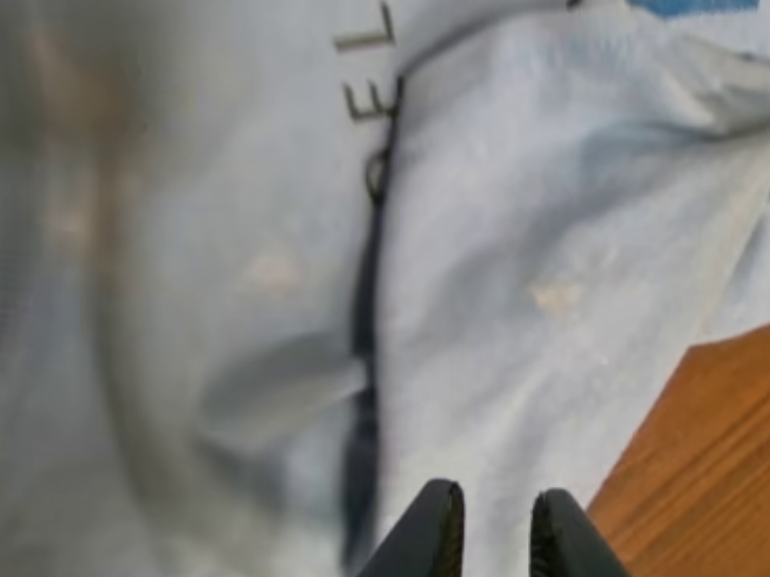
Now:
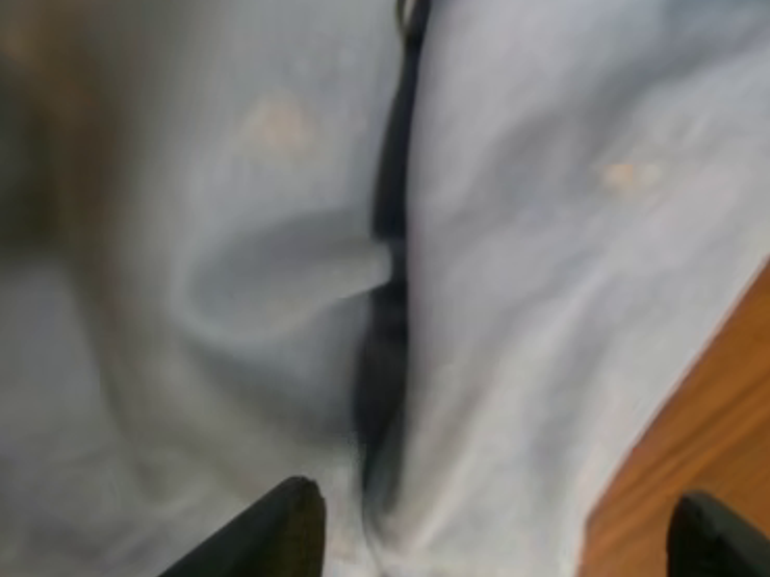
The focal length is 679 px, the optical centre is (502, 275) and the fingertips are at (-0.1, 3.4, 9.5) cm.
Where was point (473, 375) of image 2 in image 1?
[433, 465]
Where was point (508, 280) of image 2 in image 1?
[460, 385]
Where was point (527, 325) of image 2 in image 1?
[477, 421]
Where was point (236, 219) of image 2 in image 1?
[239, 345]
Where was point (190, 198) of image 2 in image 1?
[203, 332]
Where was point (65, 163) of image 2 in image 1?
[107, 311]
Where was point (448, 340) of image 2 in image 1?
[410, 437]
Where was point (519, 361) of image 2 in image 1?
[472, 450]
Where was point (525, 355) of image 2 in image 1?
[477, 445]
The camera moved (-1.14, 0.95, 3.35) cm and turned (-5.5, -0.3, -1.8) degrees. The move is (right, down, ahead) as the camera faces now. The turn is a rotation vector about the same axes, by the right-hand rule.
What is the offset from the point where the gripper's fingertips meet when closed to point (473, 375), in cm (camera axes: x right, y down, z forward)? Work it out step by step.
In image 1: (433, 465)
Lens distortion: small
Corrected for the turn = (433, 465) rotated by (5.5, 0.3, 1.8) degrees = (433, 394)
Parallax in x = 433 - 473 = -40 px
Pixels from centre = 433 - 502 = -69 px
Depth = (focal length * move right - pixels from centre * move ahead) / parallax = (679 * (-1.14) - (-69) * 3.35) / (-40) = (-774.06 - (-231.15)) / (-40) = -542.91 / (-40) = 13.6 cm
Right of the camera = (x - centre x) * depth / focal length = (473 - 502) * 13.6 / 679 = -0.6 cm
Down from the camera = (y - centre y) * depth / focal length = (375 - 275) * 13.6 / 679 = 2.0 cm
From the fingertips = (right, down, depth) - fingertips = (-0.6, 2.0, 13.6) - (-0.1, 3.4, 9.5) = (-0.5, -1.4, 4.1) cm
If I closed now, would that point be between the fingertips? no
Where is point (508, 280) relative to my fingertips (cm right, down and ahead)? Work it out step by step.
In image 1: (460, 385)
Lens distortion: small
Corrected for the turn = (460, 385) rotated by (5.5, 0.3, 1.8) degrees = (462, 318)
Parallax in x = 462 - 508 = -46 px
Pixels from centre = 462 - 502 = -40 px
Depth = (focal length * move right - pixels from centre * move ahead) / parallax = (679 * (-1.14) - (-40) * 3.35) / (-46) = (-774.06 - (-134)) / (-46) = -640.06 / (-46) = 13.9 cm
Right of the camera = (x - centre x) * depth / focal length = (508 - 502) * 13.9 / 679 = 0.1 cm
Down from the camera = (y - centre y) * depth / focal length = (280 - 275) * 13.9 / 679 = 0.1 cm
From the fingertips = (right, down, depth) - fingertips = (0.1, 0.1, 13.9) - (-0.1, 3.4, 9.5) = (0.2, -3.3, 4.4) cm
If I closed now, would that point be between the fingertips? no
